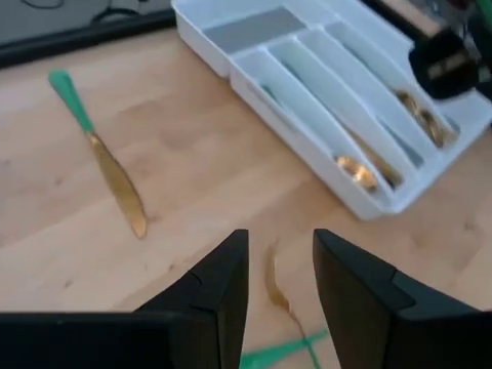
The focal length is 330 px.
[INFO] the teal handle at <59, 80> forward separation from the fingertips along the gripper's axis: 30 centimeters.
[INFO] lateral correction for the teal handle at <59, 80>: Left.
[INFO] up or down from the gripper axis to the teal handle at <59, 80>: Up.
